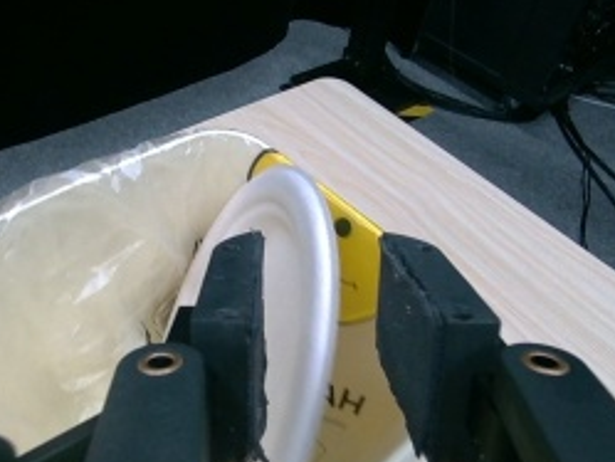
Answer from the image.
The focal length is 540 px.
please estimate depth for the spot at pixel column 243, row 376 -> Roughly 7.5 centimeters.
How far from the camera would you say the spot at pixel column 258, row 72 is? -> It's roughly 154.5 centimeters from the lens.
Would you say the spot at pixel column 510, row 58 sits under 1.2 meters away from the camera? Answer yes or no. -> No
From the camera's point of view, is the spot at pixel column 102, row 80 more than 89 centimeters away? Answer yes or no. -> Yes
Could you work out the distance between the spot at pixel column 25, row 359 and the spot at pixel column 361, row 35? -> I get 144.1 centimeters.
